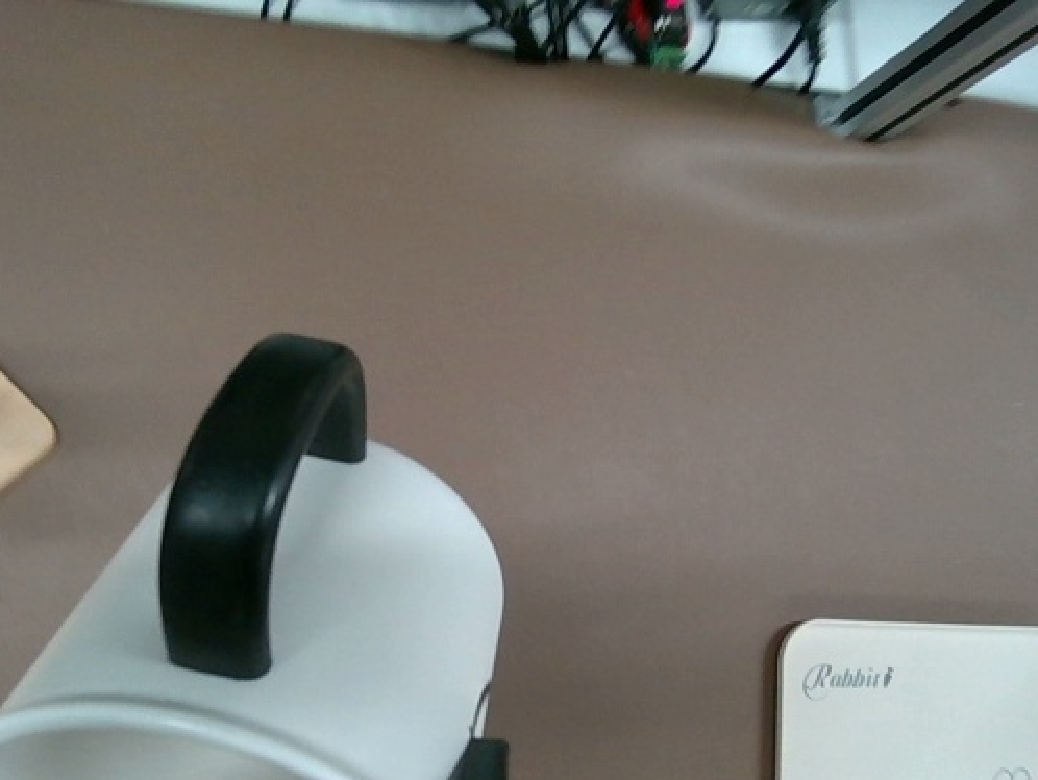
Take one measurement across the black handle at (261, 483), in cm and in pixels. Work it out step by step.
Real span ≈ 5.4 cm
Endpoints: (179, 667), (325, 341)
Span in pixels = √((325 − 179)² + (667 − 341)²) = 357 px
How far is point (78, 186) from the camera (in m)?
0.486
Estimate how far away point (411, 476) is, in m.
0.172
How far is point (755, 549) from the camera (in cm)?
61.7
